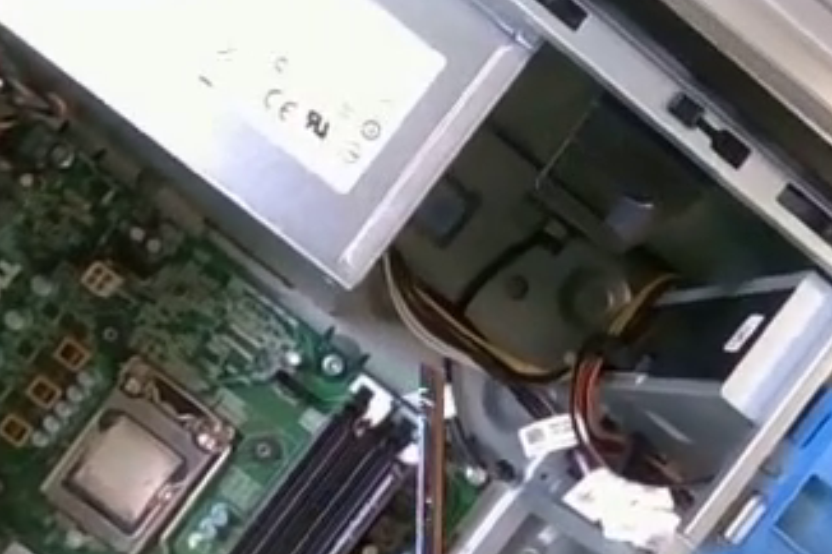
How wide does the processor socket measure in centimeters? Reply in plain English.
I'd say 4.9cm.
